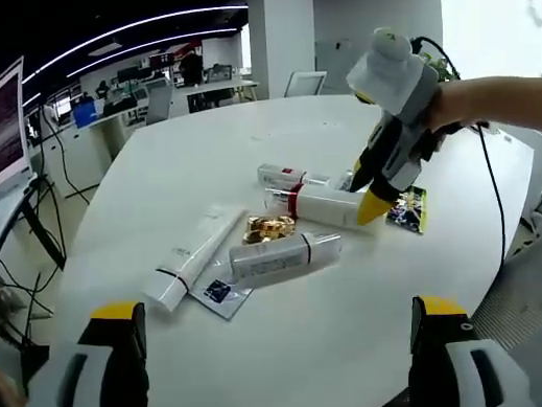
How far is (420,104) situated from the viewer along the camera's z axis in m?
0.145

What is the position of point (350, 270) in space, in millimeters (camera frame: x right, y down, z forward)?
(88, 75, 227)

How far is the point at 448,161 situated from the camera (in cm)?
43.8

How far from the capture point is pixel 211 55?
466.4cm

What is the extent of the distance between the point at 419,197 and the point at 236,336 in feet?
1.132

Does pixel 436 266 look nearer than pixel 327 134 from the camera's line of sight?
Yes

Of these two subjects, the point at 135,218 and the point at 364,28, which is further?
the point at 364,28

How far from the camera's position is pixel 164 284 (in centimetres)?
19.1

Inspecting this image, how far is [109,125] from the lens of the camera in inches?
79.41

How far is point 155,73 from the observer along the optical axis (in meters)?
3.725

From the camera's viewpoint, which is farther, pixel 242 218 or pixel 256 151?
pixel 256 151

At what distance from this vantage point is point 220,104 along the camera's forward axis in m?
3.054

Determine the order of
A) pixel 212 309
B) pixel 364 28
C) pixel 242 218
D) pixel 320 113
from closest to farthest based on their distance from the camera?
1. pixel 212 309
2. pixel 242 218
3. pixel 320 113
4. pixel 364 28

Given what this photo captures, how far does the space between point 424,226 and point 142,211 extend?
0.458 m

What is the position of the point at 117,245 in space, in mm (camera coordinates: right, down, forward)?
(-238, 65, 277)

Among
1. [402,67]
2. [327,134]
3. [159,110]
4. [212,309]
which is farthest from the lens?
[159,110]

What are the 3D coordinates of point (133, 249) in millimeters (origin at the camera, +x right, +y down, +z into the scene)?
(-200, 67, 270)

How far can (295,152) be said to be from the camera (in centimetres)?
49.4

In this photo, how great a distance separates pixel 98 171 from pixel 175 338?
263.0 centimetres

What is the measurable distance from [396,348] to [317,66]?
3966mm

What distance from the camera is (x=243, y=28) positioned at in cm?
446.5

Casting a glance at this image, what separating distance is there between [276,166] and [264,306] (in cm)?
23.7

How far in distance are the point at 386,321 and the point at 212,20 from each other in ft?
21.479
